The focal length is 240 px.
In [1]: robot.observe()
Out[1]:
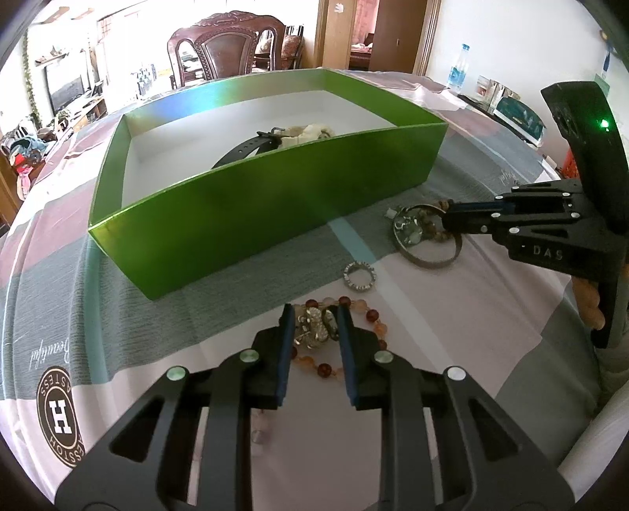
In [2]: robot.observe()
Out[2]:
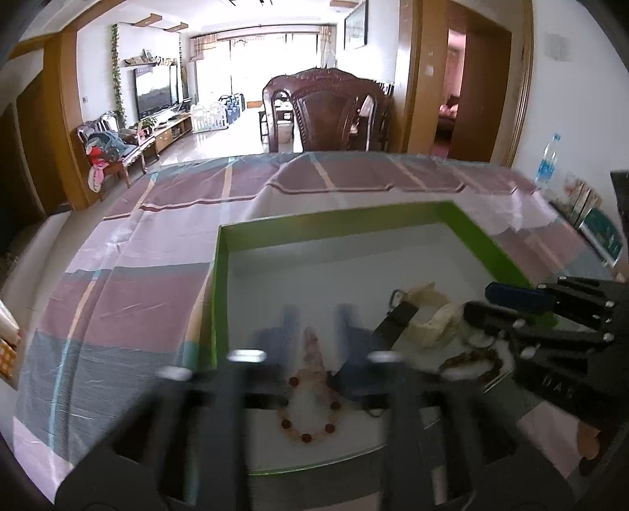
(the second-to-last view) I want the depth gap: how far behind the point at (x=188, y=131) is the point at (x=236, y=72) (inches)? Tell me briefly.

Close to 18.2 inches.

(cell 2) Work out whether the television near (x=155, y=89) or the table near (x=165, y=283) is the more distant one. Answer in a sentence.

The television is the farther one.

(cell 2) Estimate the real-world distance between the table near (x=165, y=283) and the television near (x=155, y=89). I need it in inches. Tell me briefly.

~185.3 inches

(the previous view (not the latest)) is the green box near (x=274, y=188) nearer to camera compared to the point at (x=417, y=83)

Yes

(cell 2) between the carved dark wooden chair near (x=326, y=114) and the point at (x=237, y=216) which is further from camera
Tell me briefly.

Farther: the carved dark wooden chair near (x=326, y=114)

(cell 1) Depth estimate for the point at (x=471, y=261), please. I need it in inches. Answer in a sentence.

I'd say 6.8 inches.

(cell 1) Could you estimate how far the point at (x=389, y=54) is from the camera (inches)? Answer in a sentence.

That's 86.4 inches.

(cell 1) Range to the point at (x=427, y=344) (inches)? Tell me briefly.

Close to 5.1 inches.

